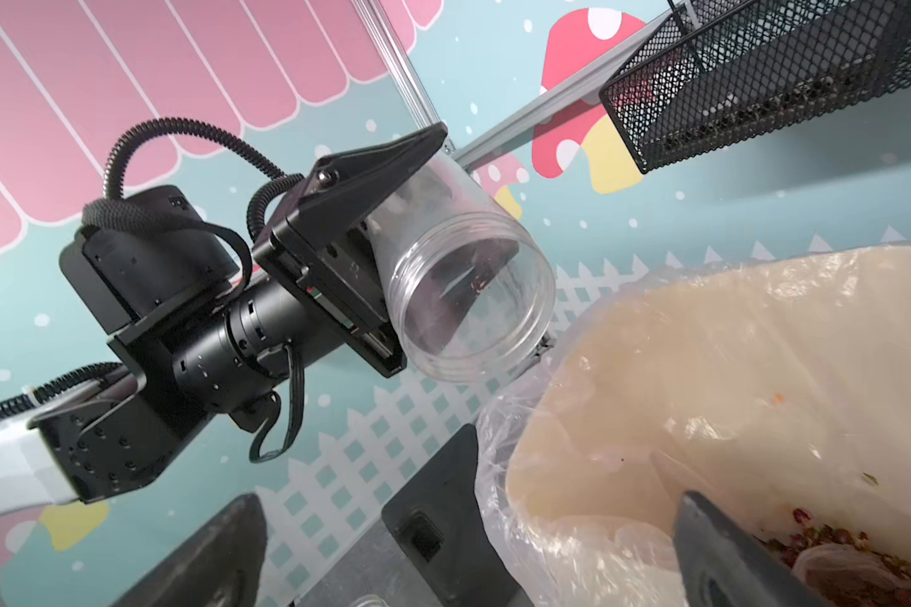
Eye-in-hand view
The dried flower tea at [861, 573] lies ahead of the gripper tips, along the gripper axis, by 127 millimetres.
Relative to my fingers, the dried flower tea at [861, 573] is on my right.
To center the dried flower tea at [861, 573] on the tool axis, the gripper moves 277 millimetres to the right and 222 millimetres down.
